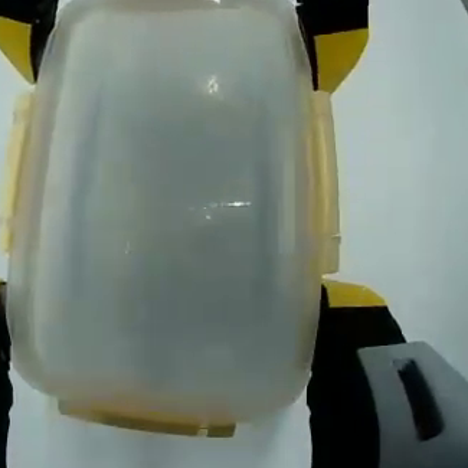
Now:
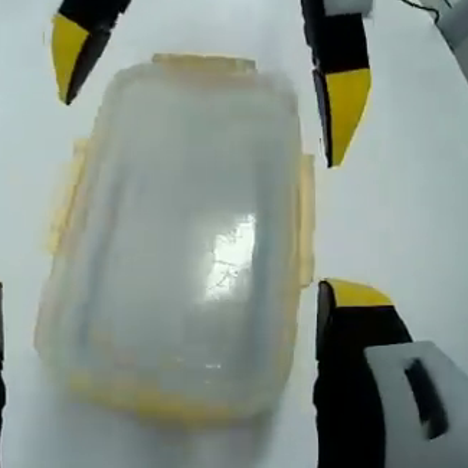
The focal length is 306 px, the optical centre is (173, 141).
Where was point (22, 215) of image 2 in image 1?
out of view
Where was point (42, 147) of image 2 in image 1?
out of view
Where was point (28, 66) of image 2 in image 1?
out of view
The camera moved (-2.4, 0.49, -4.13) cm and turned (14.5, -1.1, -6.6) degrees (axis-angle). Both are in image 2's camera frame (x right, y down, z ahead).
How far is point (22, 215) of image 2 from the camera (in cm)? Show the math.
In image 1: out of view, so can't triangulate
Estimated depth ≈ 20.6 cm
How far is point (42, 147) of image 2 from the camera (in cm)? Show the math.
In image 1: out of view, so can't triangulate
Estimated depth ≈ 23.6 cm
